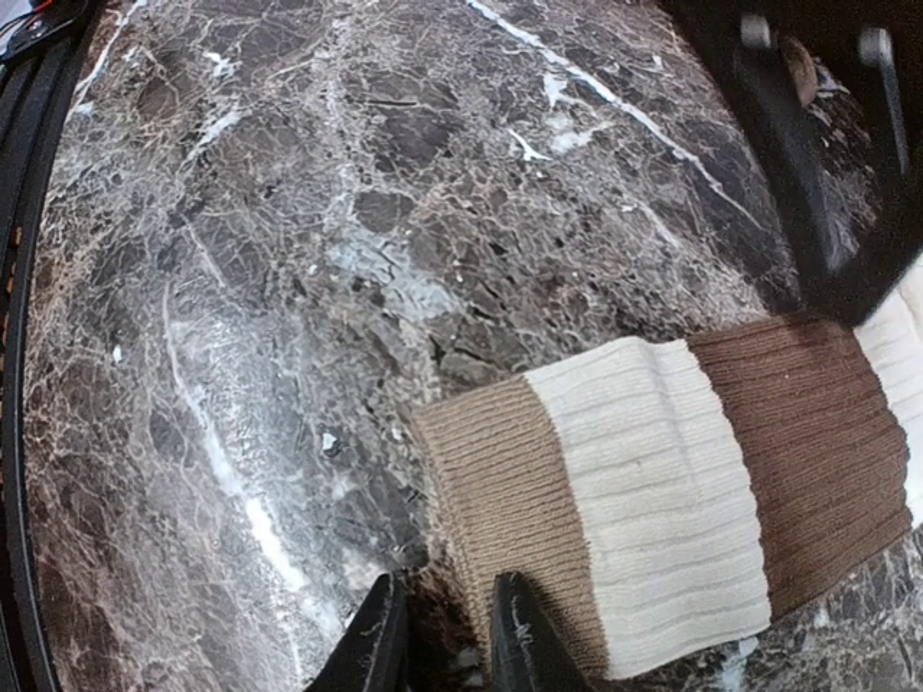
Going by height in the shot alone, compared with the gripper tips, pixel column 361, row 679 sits lower.
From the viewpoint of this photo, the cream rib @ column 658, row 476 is 4.0 inches away.
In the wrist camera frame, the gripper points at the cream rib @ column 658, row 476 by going up.
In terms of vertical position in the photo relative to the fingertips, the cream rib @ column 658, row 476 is further up.
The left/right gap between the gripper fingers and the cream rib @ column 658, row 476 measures 1.8 inches to the right.
